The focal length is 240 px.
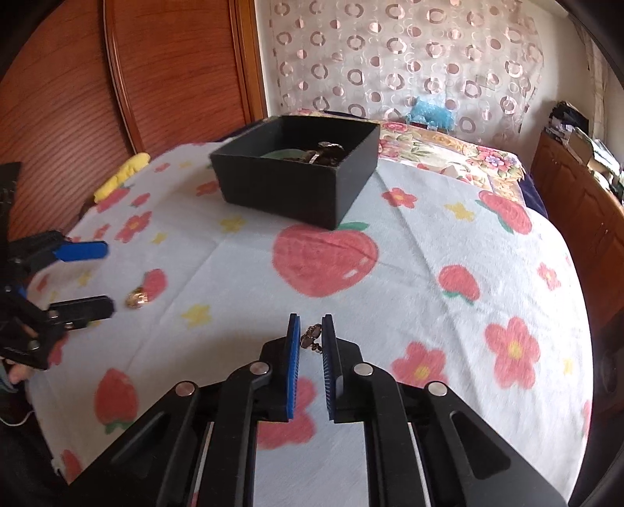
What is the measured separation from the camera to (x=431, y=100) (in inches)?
54.99

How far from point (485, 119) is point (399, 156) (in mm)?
1237

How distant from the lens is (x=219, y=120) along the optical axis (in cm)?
100.6

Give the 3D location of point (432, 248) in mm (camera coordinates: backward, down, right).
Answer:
(-174, -11, 97)

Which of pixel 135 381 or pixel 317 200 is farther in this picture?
pixel 317 200

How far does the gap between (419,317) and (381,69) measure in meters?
2.04

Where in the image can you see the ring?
(137, 298)

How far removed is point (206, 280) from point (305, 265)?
0.07 m

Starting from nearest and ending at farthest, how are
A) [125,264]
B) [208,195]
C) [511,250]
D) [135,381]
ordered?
[135,381] < [511,250] < [125,264] < [208,195]

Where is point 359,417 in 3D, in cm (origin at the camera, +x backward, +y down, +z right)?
(-6.8, 5.2, 1.6)

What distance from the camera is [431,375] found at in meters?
0.11

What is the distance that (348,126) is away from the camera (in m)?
0.23

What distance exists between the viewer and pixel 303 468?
86 mm

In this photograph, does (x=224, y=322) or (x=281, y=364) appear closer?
(x=281, y=364)

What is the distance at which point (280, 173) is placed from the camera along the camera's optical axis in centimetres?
17.4

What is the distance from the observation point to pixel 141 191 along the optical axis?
28.9 cm

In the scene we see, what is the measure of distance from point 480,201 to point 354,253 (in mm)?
175

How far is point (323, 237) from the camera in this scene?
18.9 centimetres

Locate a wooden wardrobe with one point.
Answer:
[117,77]
